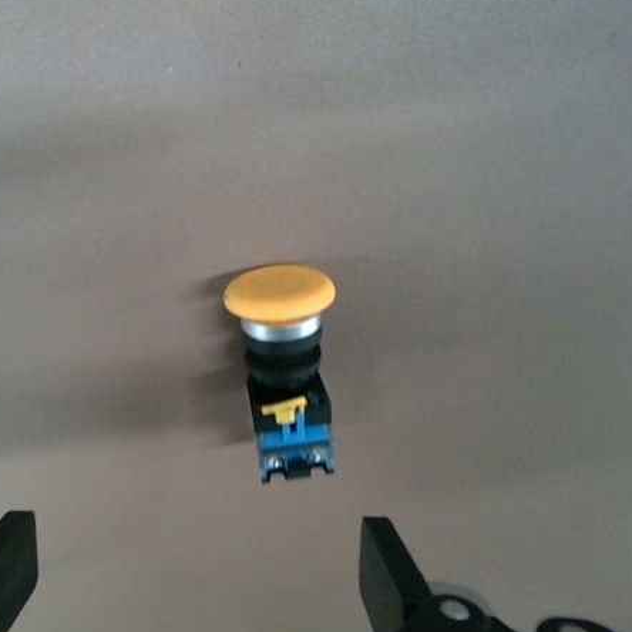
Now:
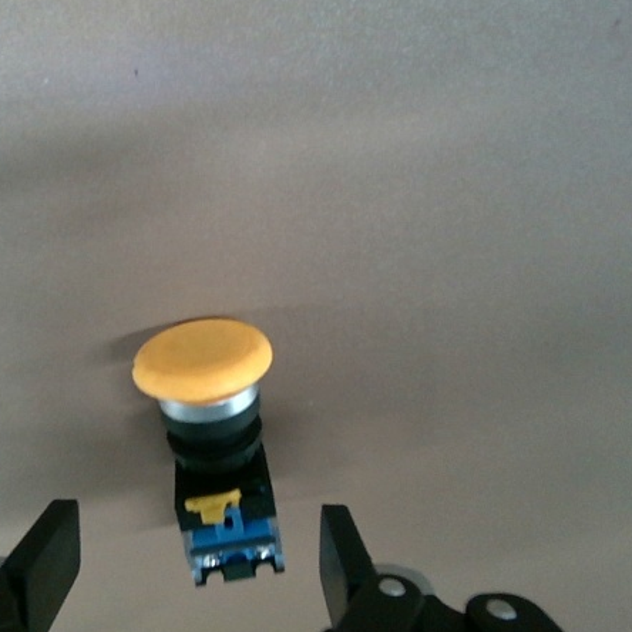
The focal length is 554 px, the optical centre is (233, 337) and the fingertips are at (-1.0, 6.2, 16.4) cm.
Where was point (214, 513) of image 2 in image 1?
[286, 414]
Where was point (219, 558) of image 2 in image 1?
[282, 460]
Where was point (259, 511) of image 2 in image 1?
[319, 417]
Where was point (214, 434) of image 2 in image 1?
[288, 351]
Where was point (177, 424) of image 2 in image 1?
[257, 343]
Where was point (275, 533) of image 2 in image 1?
[329, 438]
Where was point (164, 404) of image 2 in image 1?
[248, 327]
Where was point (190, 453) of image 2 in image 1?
[265, 368]
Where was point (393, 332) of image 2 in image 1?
[426, 281]
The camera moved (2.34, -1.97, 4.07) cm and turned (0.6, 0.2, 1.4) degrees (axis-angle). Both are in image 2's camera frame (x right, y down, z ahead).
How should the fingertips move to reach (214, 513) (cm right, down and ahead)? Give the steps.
In image 1: (286, 414)
Lens distortion: small
Corrected for the turn = (286, 414) rotated by (-0.6, -0.2, -1.4) degrees = (286, 419)
Shift in y = 419 - 513 = -94 px
Pixels from centre = 419 - 337 = 82 px
Depth = (focal length * move down - pixels from centre * move ahead) / shift = (554 * (-1.97) - 82 * 4.07) / (-94) = (-1091.38 - 333.74) / (-94) = -1425.12 / (-94) = 15.2 cm
Right of the camera = (x - centre x) * depth / focal length = (214 - 233) * 15.2 / 554 = -0.5 cm
Down from the camera = (y - centre y) * depth / focal length = (513 - 337) * 15.2 / 554 = 4.8 cm
From the fingertips = (right, down, depth) - fingertips = (-0.5, 4.8, 15.2) - (-1.0, 6.2, 16.4) = (0.5, -1.4, -1.2) cm
Between the fingers? maybe
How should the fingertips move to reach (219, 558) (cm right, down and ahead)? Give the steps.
In image 1: (282, 460)
Lens distortion: small
Corrected for the turn = (282, 460) rotated by (-0.6, -0.2, -1.4) degrees = (283, 465)
Shift in y = 465 - 558 = -93 px
Pixels from centre = 465 - 337 = 128 px
Depth = (focal length * move down - pixels from centre * move ahead) / shift = (554 * (-1.97) - 128 * 4.07) / (-93) = (-1091.38 - 520.96) / (-93) = -1612.34 / (-93) = 17.3 cm
Right of the camera = (x - centre x) * depth / focal length = (219 - 233) * 17.3 / 554 = -0.4 cm
Down from the camera = (y - centre y) * depth / focal length = (558 - 337) * 17.3 / 554 = 6.9 cm
From the fingertips = (right, down, depth) - fingertips = (-0.4, 6.9, 17.3) - (-1.0, 6.2, 16.4) = (0.6, 0.7, 0.9) cm
Between the fingers? maybe
